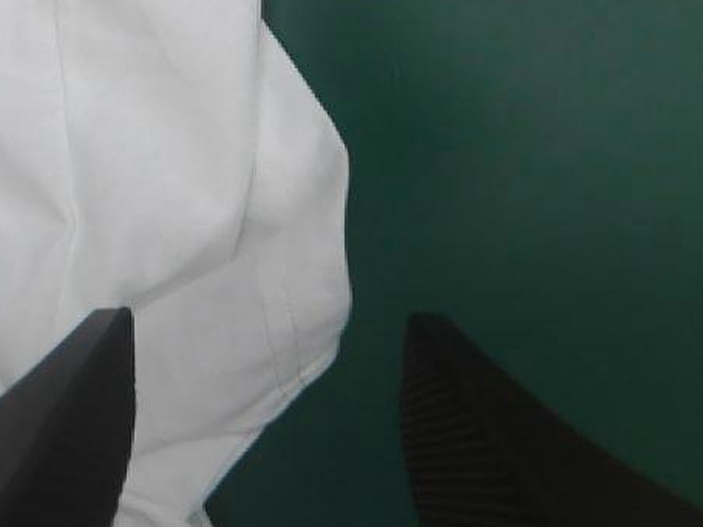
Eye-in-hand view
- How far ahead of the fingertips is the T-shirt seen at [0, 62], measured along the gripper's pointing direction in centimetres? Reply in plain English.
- Estimated 10.6 centimetres.
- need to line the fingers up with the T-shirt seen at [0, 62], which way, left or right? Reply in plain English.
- Looks like left.
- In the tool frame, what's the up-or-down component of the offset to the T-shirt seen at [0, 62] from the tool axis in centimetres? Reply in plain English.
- Just 2.5 centimetres up.
